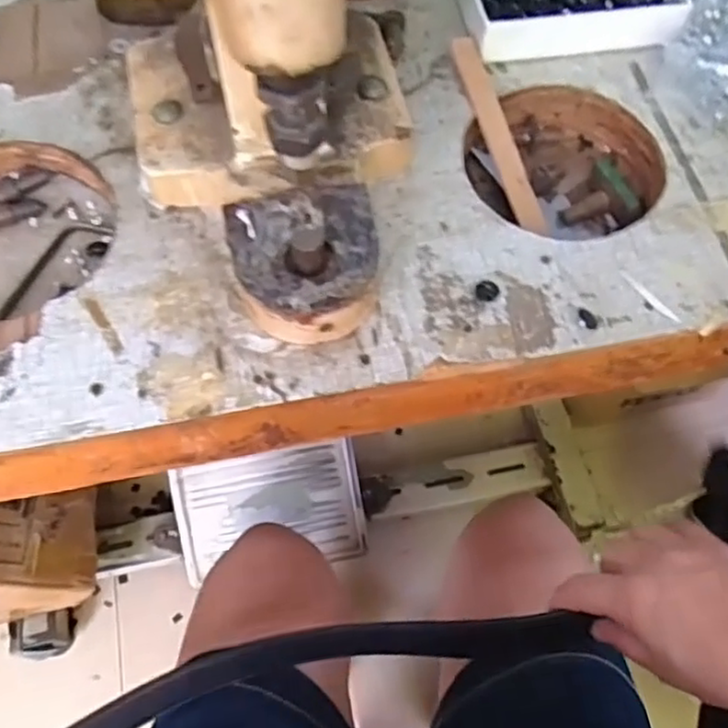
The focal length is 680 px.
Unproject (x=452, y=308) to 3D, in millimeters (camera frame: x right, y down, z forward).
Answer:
(45, -28, 344)

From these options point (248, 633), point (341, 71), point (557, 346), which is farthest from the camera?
point (248, 633)

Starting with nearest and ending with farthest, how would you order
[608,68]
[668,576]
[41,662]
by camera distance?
1. [668,576]
2. [608,68]
3. [41,662]

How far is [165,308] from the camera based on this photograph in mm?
341

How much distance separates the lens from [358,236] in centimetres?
32.6

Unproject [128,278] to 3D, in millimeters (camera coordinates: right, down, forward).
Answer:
(-118, -42, 349)

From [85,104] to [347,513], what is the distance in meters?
0.689

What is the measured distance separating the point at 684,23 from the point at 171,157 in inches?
12.48

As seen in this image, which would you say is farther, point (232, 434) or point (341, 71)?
point (341, 71)

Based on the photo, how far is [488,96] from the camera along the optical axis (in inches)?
16.21

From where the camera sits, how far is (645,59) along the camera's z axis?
42.6 cm

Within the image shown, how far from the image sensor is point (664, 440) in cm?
106.1

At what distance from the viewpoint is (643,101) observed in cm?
41.5

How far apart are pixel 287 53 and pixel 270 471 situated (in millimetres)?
818

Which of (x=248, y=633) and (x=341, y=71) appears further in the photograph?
(x=248, y=633)

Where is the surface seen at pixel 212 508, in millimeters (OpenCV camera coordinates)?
(-214, 206, 963)

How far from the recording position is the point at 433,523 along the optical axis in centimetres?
101.0

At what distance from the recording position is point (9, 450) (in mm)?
304

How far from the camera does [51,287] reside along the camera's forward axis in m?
0.371

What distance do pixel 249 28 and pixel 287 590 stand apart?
1.542ft

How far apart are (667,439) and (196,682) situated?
0.852 meters

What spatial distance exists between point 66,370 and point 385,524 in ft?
2.411

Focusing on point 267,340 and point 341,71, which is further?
point 341,71
